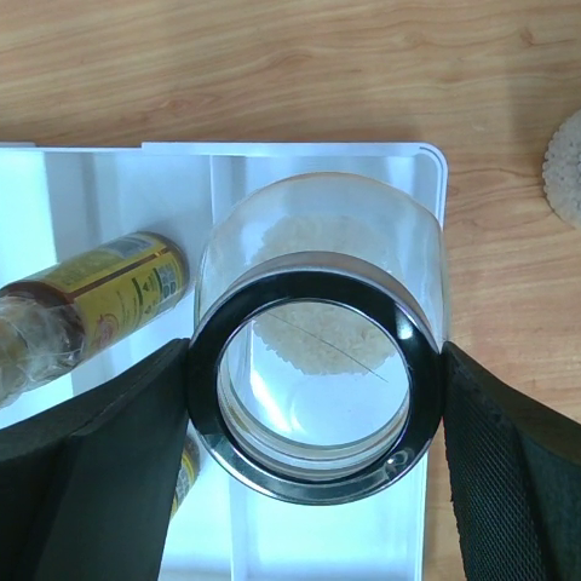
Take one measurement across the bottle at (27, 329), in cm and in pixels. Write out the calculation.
True size ~ 3.6 cm
Edge pixels: (7, 286), (52, 379)
Apparent size = sqrt((52 - 7)**2 + (379 - 286)**2) = 103 px
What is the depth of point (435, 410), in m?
0.133
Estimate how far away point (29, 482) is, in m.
0.070
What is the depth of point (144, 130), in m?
0.269
